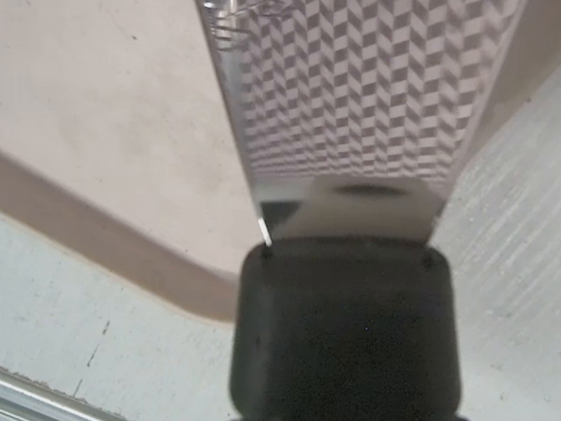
Query: Say which is more distant from the camera: the spot at <22, 255> or the spot at <75, 79>. Tell me briefly.
Result: The spot at <22, 255> is farther.
